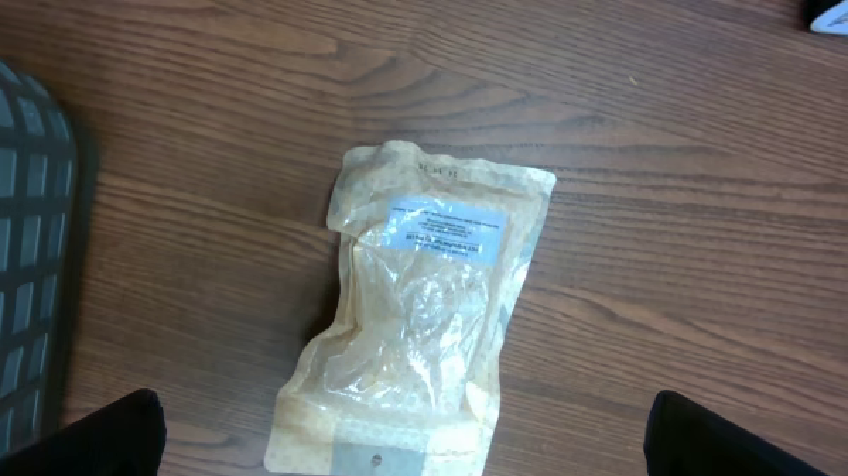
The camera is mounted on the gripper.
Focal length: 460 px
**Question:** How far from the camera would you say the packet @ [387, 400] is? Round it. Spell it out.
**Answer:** twenty-nine centimetres

